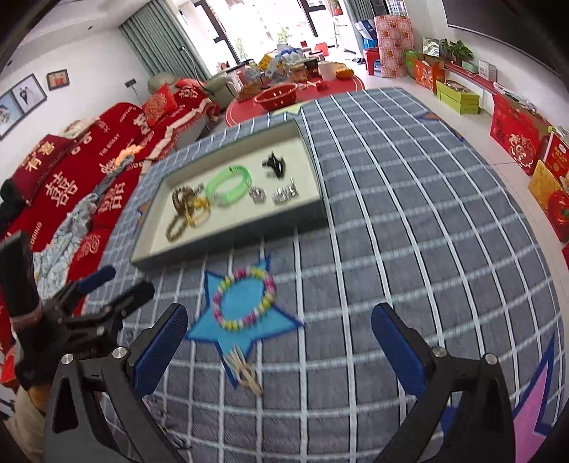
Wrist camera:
Query: How far is the small pale clip at (247, 374) from where the picture was taken, in millimeters? Roughly is fine. Spell it out.
Result: one hundred sixty-five millimetres
Query: How far is the spot at (161, 98) beyond the spot at (425, 89) as seen from the camera, in millimeters? Roughly is fine. Spell it out.
Result: two hundred sixty-five millimetres
Query: What depth would a depth sensor at the camera report for the spot at (168, 302), in millimeters? Roughly is fine. Spell it out.
Result: two hundred forty-eight millimetres
